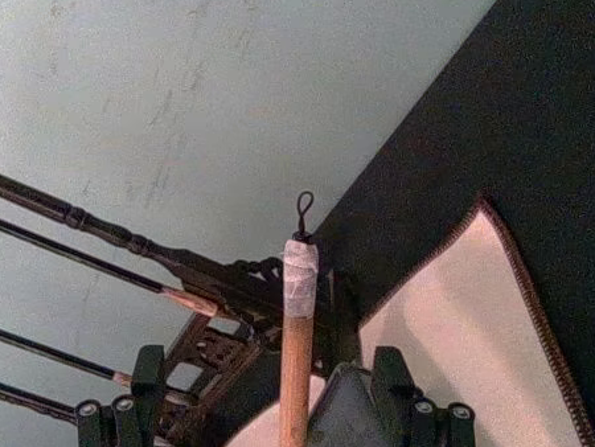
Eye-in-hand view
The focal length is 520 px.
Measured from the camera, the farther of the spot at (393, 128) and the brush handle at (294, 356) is the spot at (393, 128).
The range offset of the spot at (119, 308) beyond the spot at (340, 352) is 277mm.
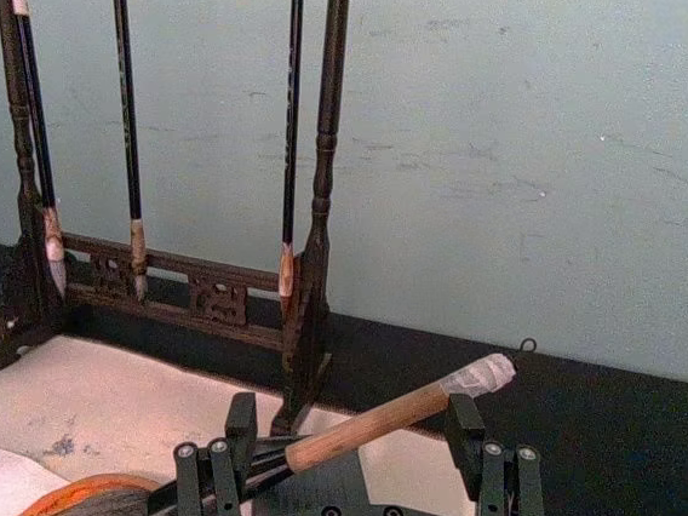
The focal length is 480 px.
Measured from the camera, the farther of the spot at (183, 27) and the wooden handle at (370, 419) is the spot at (183, 27).
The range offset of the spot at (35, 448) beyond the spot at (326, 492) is 69mm.
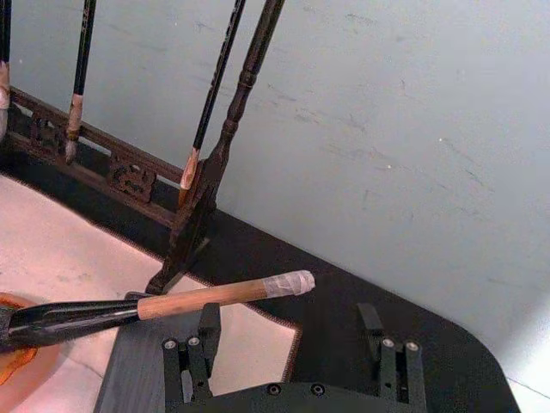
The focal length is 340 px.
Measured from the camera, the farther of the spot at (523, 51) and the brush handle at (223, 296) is the spot at (523, 51).
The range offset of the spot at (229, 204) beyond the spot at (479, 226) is 81mm.
